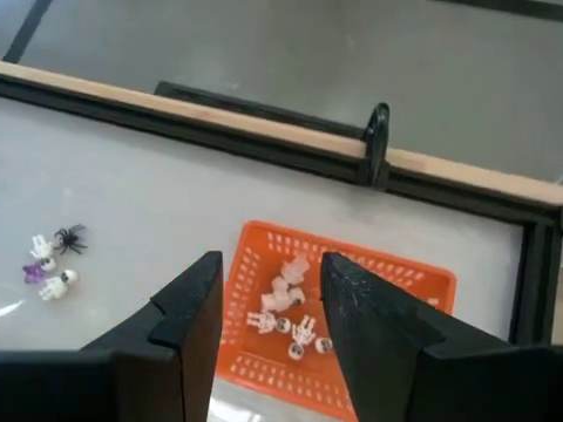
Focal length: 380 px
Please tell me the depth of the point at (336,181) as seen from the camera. Somewhere near 13.8 inches.
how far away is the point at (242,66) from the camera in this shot Approximately 53.2 inches.
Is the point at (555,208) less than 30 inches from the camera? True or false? true
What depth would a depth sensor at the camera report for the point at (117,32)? Depth: 55.6 inches.
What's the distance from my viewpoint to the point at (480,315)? Depth: 12.5 inches.
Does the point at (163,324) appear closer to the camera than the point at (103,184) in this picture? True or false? true
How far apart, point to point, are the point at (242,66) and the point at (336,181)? That's roughly 44.6 inches.
